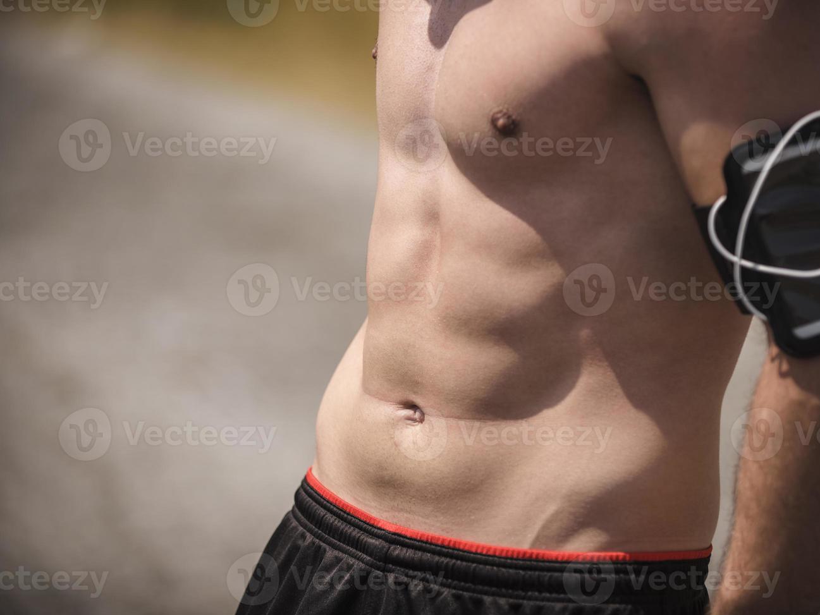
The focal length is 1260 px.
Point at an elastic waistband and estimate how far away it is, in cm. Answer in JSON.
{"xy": [494, 559], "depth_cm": 91.7}
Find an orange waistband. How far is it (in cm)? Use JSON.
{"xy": [499, 548], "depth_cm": 91.9}
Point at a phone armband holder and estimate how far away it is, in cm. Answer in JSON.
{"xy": [803, 237], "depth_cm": 80.0}
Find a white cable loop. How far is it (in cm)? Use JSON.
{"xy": [755, 196], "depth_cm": 79.4}
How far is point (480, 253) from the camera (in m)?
0.93
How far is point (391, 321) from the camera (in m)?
1.01
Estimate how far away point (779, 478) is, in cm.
82.8
